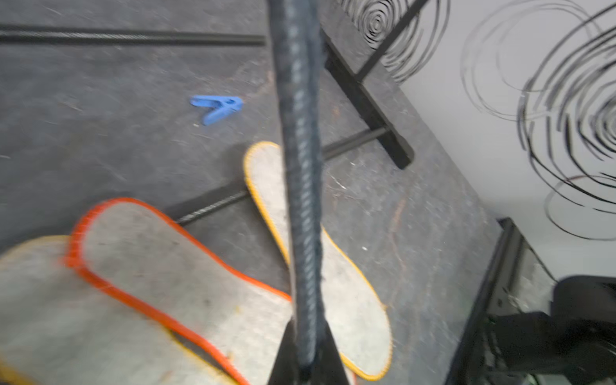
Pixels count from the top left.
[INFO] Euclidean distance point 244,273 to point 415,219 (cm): 27
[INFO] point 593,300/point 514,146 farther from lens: point 514,146
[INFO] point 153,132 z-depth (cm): 24
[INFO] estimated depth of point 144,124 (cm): 24
